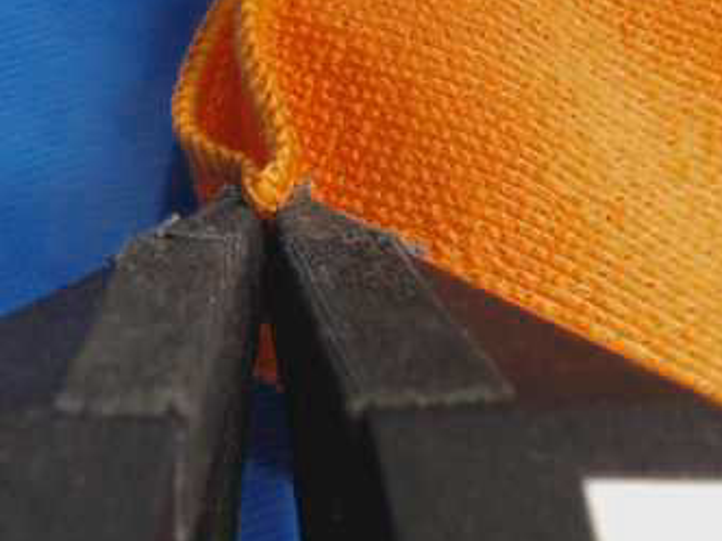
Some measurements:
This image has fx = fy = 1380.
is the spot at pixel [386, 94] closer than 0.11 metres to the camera no
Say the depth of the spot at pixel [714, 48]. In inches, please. ~7.3 inches
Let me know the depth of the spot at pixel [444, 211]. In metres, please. ~0.176 metres
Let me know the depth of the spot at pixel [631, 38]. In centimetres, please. ~18.4 centimetres
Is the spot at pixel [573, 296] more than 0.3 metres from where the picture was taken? no
